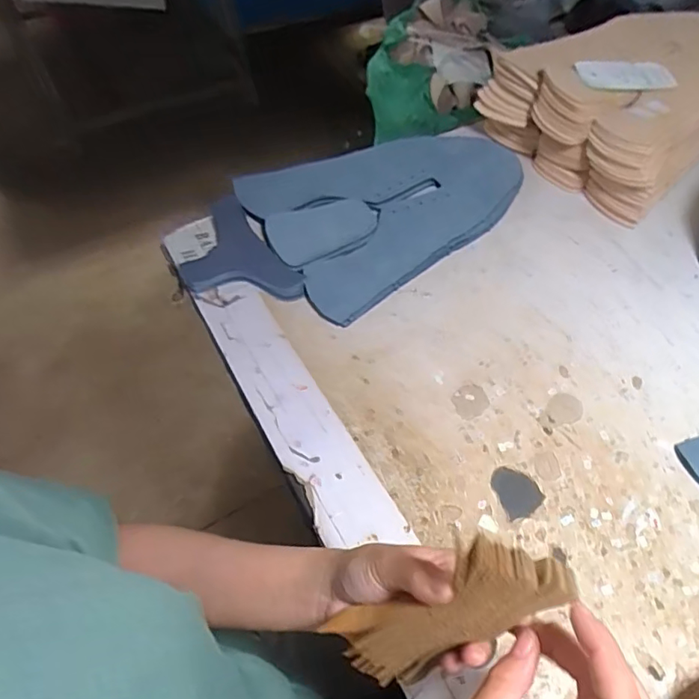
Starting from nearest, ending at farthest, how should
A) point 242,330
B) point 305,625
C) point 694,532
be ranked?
1. point 305,625
2. point 694,532
3. point 242,330

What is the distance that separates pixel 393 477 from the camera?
0.41 meters

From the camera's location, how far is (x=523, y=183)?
616mm

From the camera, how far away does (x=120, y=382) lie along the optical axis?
177.6 centimetres

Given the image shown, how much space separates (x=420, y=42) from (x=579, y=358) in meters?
1.02

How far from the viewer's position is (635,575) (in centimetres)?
34.3

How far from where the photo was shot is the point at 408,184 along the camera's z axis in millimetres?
612

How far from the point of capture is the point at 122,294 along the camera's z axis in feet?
6.12

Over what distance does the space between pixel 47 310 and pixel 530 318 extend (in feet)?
5.91

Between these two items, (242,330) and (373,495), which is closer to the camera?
(373,495)

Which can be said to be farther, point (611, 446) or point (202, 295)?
point (202, 295)

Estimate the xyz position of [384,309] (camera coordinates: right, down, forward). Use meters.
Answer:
(0.038, -0.035, 0.521)

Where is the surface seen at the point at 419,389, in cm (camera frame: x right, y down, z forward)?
(6.4, 3.7, 46.2)

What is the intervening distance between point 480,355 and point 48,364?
5.713 ft

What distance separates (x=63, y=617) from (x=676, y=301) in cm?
54.1

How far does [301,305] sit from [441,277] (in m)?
0.14

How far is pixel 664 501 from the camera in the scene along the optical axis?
37.3 centimetres

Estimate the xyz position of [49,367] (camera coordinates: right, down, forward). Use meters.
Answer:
(-0.925, 0.076, 1.854)

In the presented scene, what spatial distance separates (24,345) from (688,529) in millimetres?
1987

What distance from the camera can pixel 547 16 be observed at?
129.5 centimetres

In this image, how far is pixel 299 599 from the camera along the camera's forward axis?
12.66 inches

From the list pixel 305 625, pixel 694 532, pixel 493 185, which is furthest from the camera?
pixel 493 185

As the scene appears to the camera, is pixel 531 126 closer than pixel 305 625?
No
